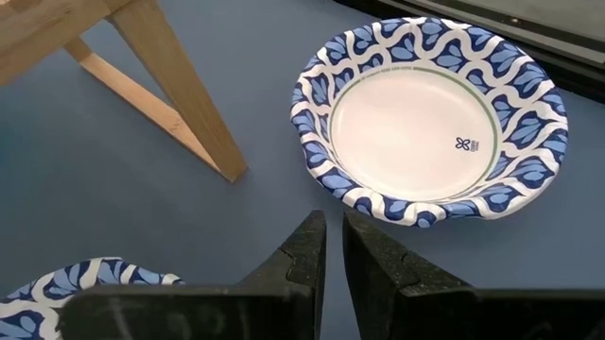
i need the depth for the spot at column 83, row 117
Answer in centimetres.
30.4 centimetres

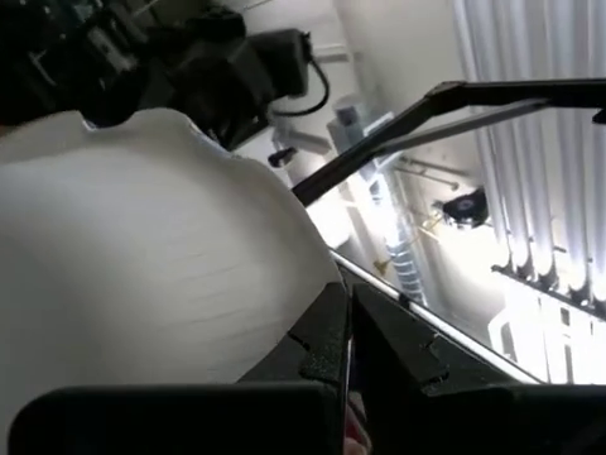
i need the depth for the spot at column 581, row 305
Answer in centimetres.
195.0 centimetres

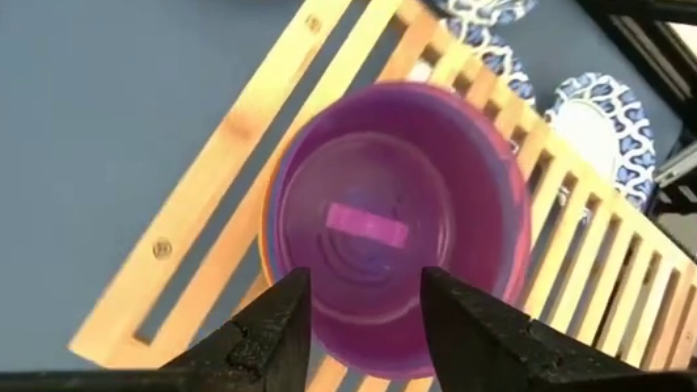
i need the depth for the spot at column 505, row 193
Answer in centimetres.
20.2 centimetres

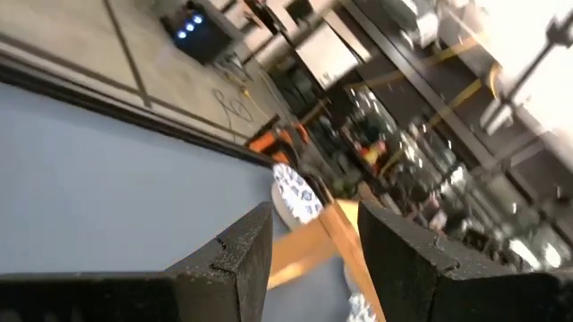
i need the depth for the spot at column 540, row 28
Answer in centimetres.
276.3 centimetres

